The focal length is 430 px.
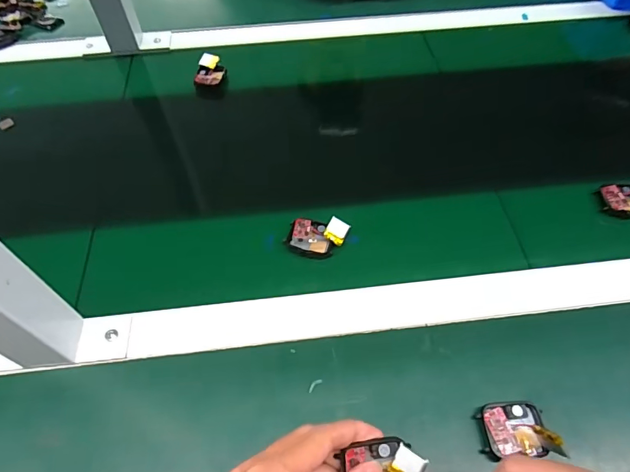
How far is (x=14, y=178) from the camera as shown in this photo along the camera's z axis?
47.2cm

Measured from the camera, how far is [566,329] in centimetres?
36.2

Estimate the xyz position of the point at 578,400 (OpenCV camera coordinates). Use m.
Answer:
(0.200, 0.125, 0.327)

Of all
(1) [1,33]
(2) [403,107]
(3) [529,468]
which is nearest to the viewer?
(3) [529,468]

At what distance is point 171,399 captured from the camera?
32.8 centimetres

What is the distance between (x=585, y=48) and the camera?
684 millimetres

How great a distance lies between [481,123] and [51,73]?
93.6cm

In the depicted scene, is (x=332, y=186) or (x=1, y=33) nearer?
(x=1, y=33)

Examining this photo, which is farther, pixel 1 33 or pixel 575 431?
pixel 1 33

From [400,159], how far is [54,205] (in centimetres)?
87.3

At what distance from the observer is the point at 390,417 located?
32.4 centimetres

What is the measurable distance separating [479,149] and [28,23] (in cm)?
98.7

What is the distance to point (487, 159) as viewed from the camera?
1156mm

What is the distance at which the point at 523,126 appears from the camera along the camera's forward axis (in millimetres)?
1180

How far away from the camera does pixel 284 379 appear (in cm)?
33.8

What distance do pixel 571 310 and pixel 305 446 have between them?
26.5cm

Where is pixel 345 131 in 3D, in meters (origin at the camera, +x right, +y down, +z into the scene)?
(0.078, -0.265, 1.100)

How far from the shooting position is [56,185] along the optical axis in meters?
0.506

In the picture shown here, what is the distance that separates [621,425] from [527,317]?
0.319ft

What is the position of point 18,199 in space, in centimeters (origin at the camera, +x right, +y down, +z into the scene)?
(-31.6, -3.9, 46.7)

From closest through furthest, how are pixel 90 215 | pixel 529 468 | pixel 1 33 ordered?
1. pixel 529 468
2. pixel 90 215
3. pixel 1 33

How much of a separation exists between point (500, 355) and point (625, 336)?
0.355ft

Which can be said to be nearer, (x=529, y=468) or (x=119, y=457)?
(x=529, y=468)
